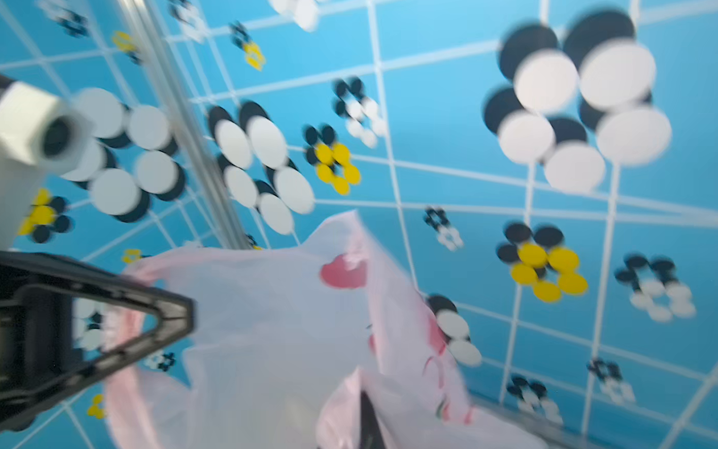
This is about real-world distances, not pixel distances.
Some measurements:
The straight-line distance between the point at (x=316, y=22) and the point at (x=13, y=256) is 0.422 metres.
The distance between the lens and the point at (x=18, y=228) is 0.160 metres.
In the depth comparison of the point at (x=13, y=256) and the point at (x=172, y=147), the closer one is the point at (x=13, y=256).
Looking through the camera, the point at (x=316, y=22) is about 0.453 metres away.
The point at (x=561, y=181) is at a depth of 0.394 metres.
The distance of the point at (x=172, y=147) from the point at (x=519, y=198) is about 0.638 metres.
